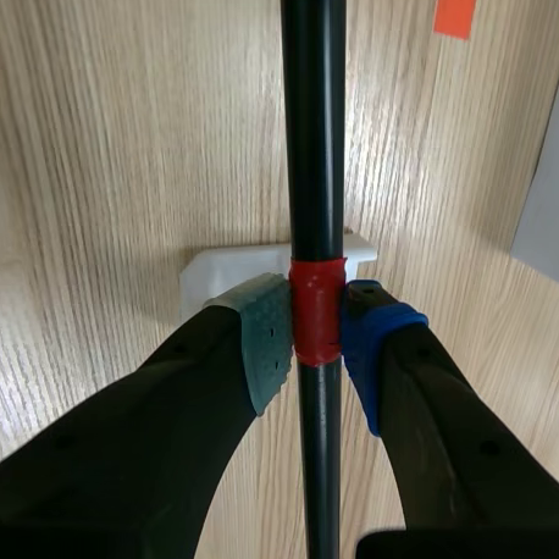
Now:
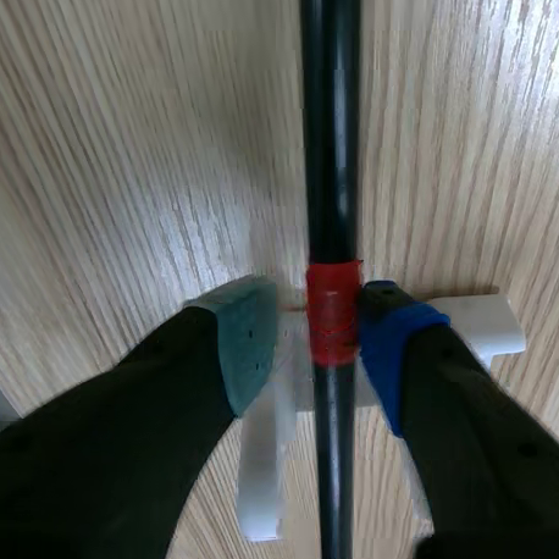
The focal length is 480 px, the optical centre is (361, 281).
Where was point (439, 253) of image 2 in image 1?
hidden
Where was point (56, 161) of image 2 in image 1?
[47, 127]
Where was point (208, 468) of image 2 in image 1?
hidden
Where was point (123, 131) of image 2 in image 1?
[104, 107]
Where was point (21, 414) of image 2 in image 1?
out of view
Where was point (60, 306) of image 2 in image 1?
[19, 258]
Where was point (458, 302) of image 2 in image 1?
hidden
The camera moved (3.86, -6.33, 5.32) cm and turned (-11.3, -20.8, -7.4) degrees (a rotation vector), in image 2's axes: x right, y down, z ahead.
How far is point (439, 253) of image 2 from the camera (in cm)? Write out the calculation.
Match in image 1: hidden, so can't triangulate
Depth by eye ≈ 14.6 cm
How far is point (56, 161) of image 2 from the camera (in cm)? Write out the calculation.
Match in image 1: (47, 127)
Lens distortion: too large to triangulate
Depth by eye ≈ 11.3 cm
